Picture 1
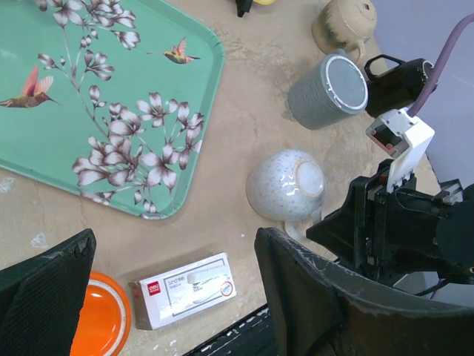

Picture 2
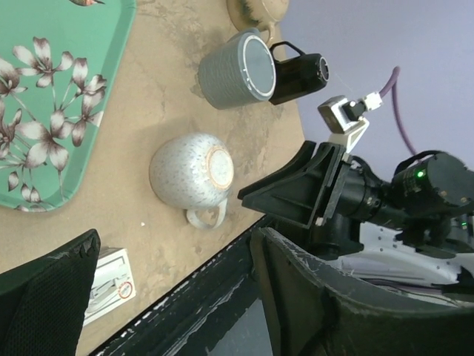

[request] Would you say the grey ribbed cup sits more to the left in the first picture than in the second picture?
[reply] no
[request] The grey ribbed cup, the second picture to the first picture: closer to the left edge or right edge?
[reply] right edge
